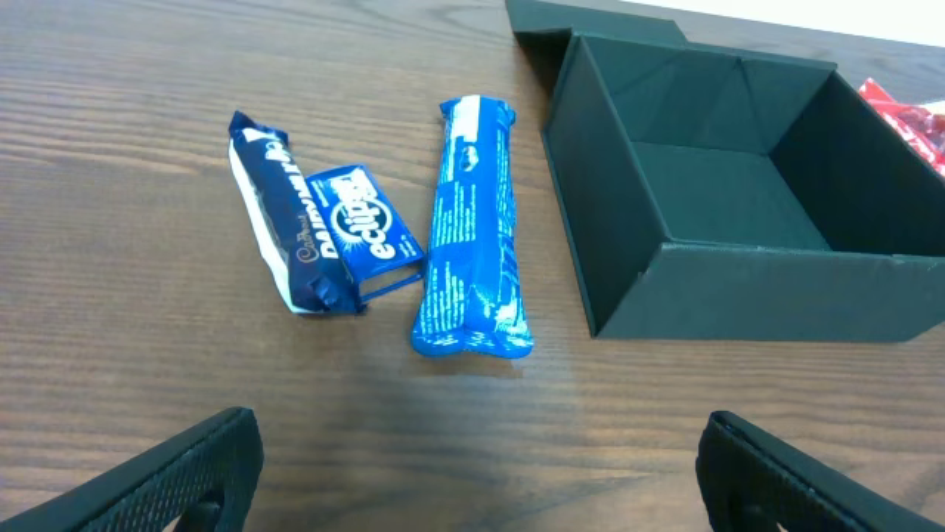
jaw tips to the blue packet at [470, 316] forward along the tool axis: 11.7 cm
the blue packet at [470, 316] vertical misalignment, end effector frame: down 4.6 cm
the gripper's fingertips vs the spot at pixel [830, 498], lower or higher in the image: higher
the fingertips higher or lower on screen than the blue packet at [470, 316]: lower
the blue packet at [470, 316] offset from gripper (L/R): left 0.2 cm
